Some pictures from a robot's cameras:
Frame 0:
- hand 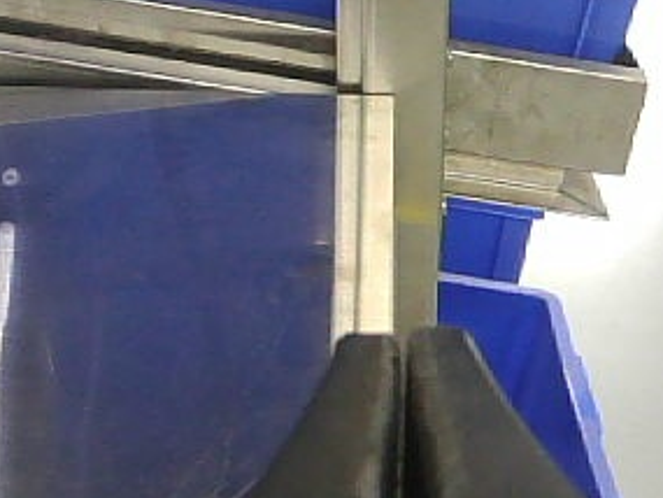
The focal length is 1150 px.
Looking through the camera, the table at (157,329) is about 44.1 cm away.
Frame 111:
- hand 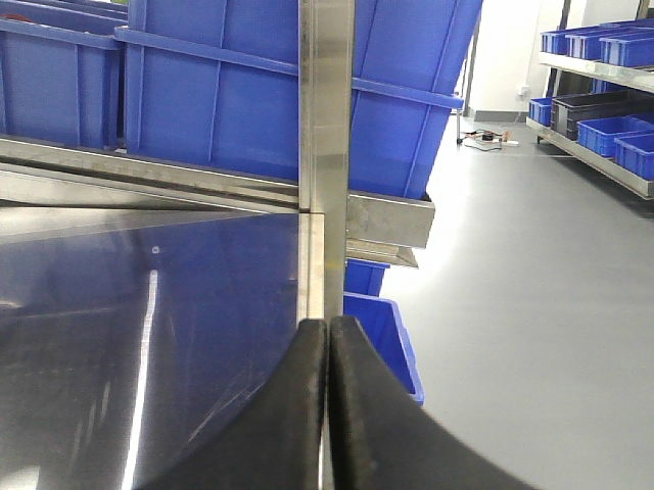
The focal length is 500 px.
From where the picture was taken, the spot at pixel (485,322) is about 179.9 cm away.
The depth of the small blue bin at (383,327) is 121.7 cm.
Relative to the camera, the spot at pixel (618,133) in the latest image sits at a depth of 329.4 cm.
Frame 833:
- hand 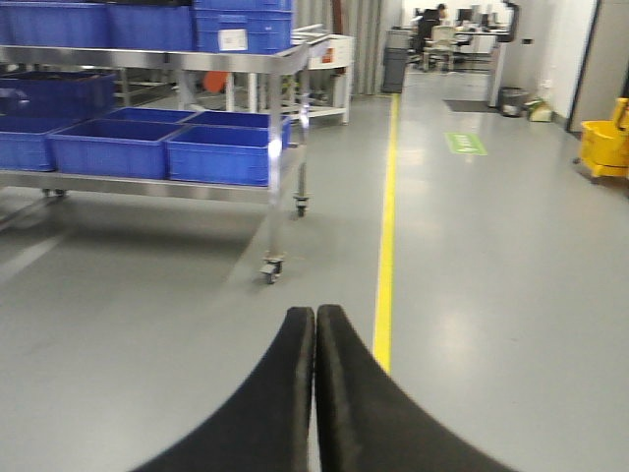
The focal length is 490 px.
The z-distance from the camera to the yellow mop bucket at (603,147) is 322.3 cm.
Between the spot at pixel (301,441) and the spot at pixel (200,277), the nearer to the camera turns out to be the spot at pixel (301,441).
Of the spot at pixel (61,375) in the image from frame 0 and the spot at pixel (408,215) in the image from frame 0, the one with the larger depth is the spot at pixel (408,215) in the image from frame 0.
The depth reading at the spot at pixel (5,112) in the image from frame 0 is 62.6 cm.
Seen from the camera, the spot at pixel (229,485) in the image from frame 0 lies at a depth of 36.7 cm.
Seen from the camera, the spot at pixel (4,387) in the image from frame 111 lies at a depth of 34.2 cm.
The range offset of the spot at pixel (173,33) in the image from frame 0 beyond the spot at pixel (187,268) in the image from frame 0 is 21.2 cm.
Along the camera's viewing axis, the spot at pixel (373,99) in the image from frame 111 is 69.2 cm out.
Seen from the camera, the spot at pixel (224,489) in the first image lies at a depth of 36.4 cm.
